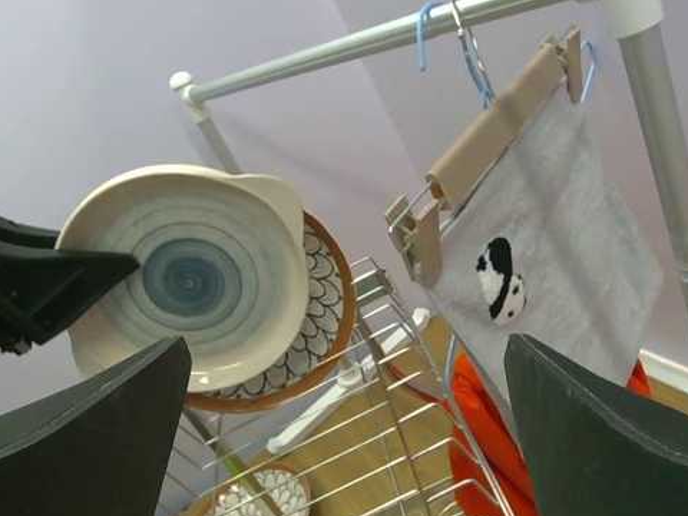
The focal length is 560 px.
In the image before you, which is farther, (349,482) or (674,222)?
(349,482)

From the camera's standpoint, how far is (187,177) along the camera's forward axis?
390mm

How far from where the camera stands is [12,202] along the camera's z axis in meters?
0.760

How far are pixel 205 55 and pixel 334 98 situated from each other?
0.214m

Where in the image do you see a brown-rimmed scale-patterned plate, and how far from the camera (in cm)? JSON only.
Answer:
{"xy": [320, 303], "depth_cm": 50.5}

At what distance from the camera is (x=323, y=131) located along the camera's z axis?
938 millimetres

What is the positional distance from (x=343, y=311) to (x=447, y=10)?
0.254 m

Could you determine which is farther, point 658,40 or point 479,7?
point 479,7

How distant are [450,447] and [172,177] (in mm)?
351

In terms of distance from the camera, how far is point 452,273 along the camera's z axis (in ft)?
1.207

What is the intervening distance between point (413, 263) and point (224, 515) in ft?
2.188

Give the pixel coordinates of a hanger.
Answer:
(496, 126)

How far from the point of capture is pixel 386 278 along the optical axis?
0.497 metres

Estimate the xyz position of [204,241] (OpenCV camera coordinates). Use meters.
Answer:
(-0.105, -0.012, 0.428)

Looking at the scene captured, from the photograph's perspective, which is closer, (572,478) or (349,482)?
(572,478)

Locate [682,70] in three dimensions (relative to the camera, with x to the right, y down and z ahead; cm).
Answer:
(30.5, -16.9, 49.5)

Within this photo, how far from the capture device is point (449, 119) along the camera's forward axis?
849mm

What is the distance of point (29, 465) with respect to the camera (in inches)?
3.17

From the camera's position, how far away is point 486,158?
379mm
